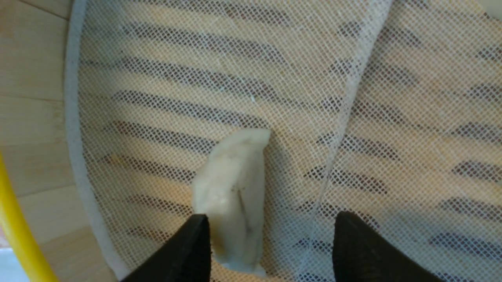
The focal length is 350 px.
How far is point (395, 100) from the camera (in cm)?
12.4
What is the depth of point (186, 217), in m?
0.14
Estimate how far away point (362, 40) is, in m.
0.13
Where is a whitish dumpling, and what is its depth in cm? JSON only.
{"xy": [229, 180], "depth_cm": 12.0}
